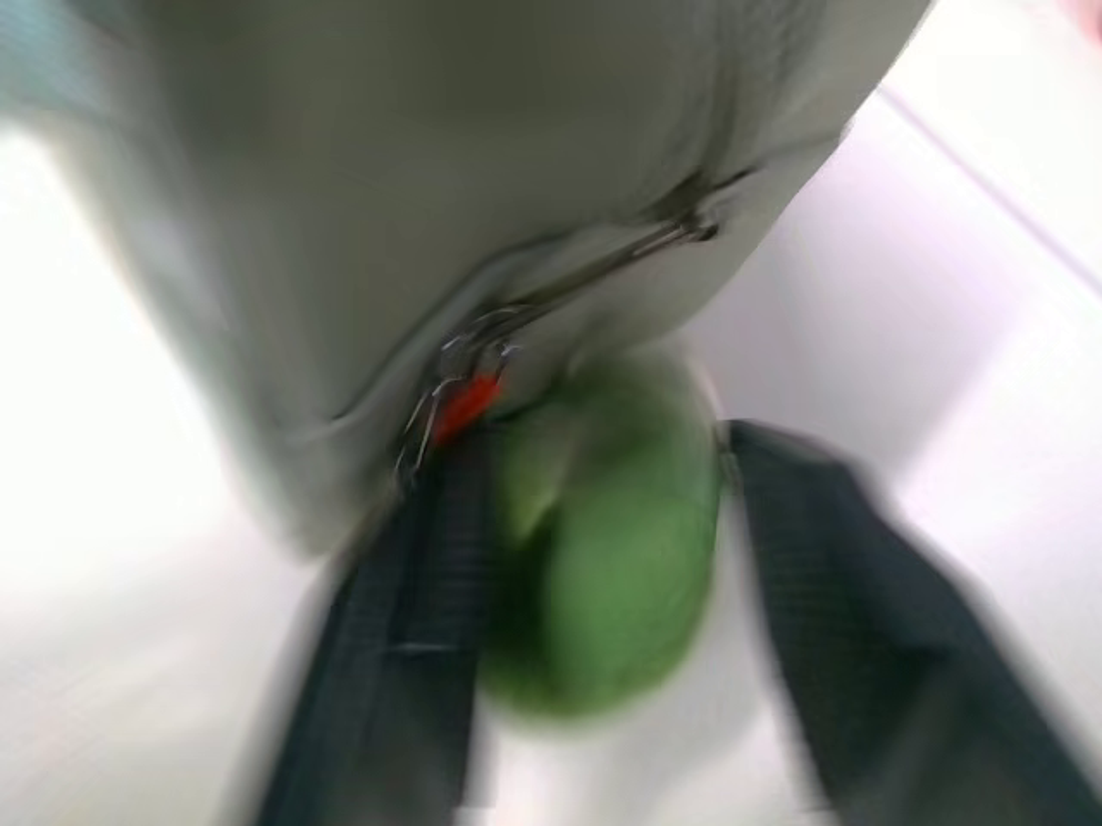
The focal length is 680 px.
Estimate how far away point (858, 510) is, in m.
0.07
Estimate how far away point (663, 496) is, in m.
0.08
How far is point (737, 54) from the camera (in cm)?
6.5
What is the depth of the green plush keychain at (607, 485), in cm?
8.7
